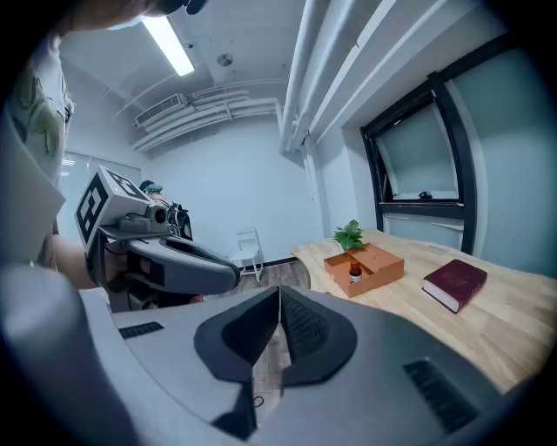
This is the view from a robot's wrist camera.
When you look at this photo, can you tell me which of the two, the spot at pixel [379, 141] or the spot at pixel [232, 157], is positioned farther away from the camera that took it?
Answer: The spot at pixel [232, 157]
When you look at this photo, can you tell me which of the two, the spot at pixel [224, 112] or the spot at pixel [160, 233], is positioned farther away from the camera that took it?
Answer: The spot at pixel [224, 112]
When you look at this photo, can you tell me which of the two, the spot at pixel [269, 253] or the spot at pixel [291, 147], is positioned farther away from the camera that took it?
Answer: The spot at pixel [269, 253]
